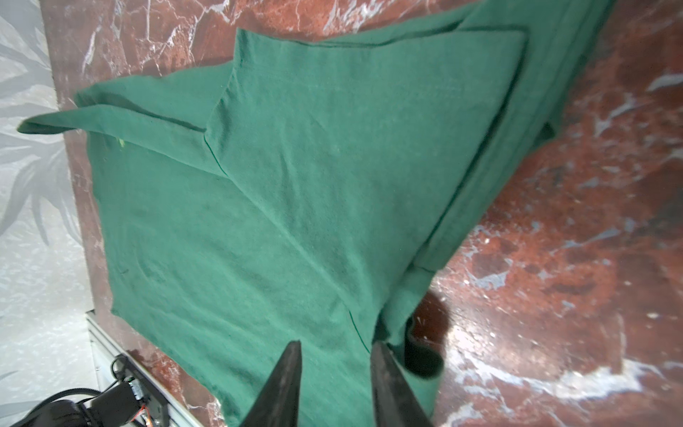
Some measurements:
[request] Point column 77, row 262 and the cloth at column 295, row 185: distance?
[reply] 76.4 cm.
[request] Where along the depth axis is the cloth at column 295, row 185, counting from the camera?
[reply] 17.2 cm.
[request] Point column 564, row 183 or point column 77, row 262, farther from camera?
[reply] Point column 77, row 262.
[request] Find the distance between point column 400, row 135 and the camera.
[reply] 13.2 cm.
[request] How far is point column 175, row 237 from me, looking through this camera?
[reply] 31.1 cm.
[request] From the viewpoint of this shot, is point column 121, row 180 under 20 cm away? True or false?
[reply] False.
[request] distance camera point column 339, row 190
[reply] 15.4 cm.
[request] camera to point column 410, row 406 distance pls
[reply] 6.3 cm.
